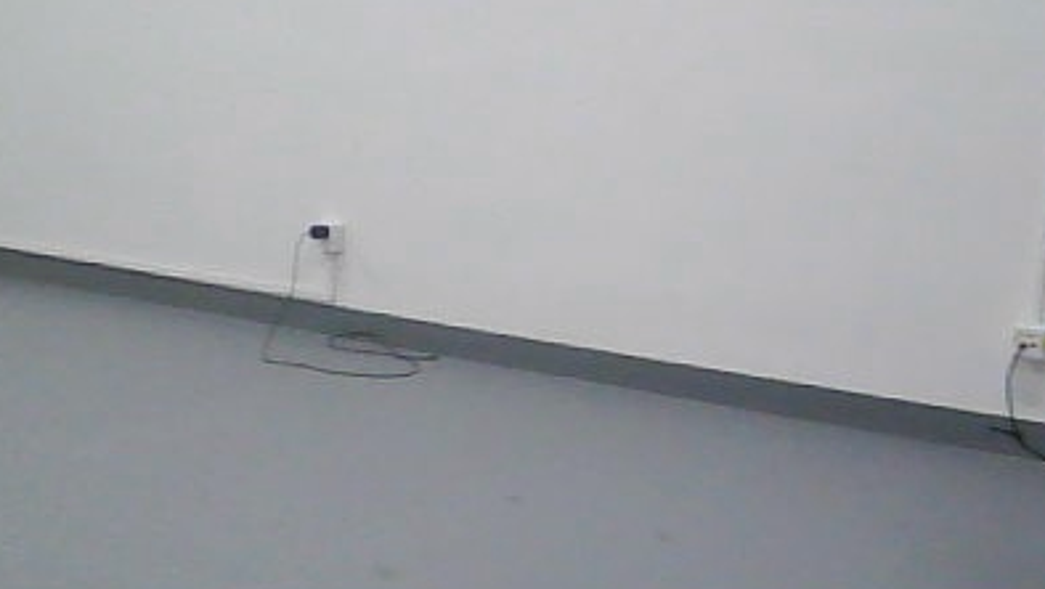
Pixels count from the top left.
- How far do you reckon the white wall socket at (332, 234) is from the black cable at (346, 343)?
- 0.325m
